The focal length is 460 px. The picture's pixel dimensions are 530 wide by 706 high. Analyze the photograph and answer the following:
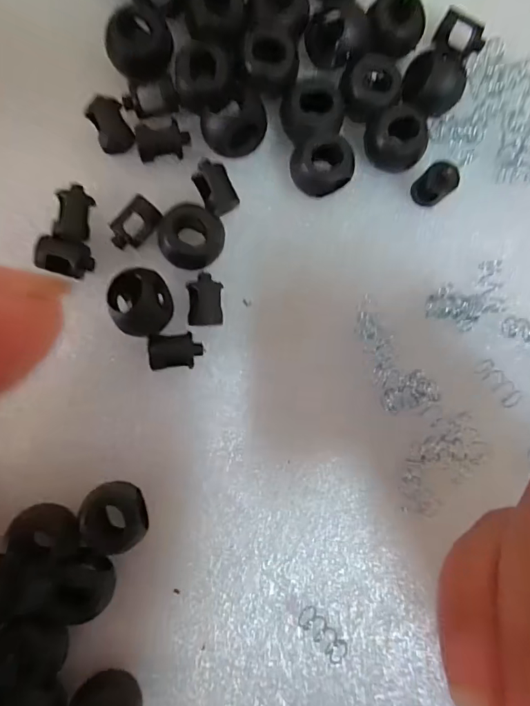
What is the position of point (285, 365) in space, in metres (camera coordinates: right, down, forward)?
(0.006, 0.004, 0.138)

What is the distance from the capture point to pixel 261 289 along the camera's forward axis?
13.7 centimetres

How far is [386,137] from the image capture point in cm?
13.2

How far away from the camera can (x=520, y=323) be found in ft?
0.460

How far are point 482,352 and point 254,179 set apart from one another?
3.34 inches

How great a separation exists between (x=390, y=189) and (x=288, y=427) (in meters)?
0.078

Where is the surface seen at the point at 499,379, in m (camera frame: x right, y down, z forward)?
(0.070, 0.008, 0.139)

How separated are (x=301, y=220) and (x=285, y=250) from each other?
0.034 ft

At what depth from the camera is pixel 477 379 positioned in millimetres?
139

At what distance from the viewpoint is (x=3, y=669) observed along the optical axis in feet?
0.382

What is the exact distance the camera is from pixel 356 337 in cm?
13.6

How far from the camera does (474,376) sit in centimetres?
13.9

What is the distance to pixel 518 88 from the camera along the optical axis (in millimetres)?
142

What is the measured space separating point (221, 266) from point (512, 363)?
0.092 metres

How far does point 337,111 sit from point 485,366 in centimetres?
8.5

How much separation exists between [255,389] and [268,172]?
0.064 m

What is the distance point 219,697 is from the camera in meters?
0.133

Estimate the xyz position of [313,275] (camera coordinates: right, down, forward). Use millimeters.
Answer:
(14, -23, 137)
